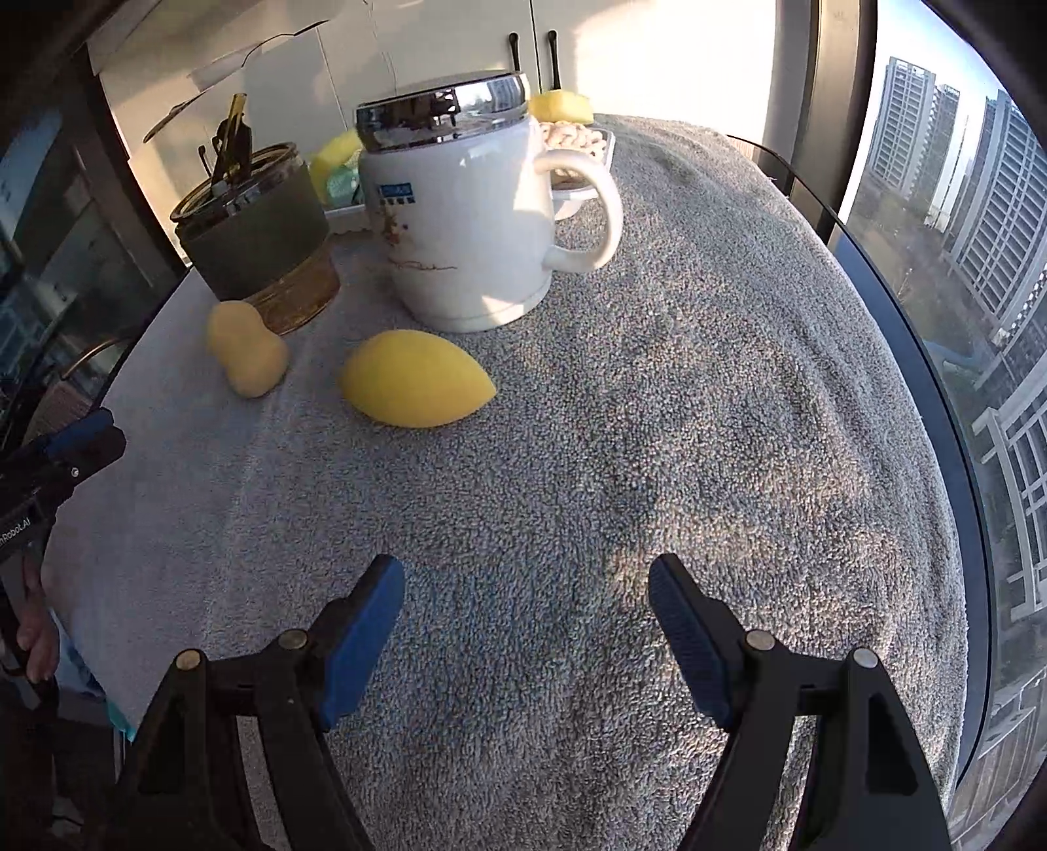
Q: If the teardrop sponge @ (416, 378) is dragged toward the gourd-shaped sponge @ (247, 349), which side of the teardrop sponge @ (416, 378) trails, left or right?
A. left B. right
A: B.
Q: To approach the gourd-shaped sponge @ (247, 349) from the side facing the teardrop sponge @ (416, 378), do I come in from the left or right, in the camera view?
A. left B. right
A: B.
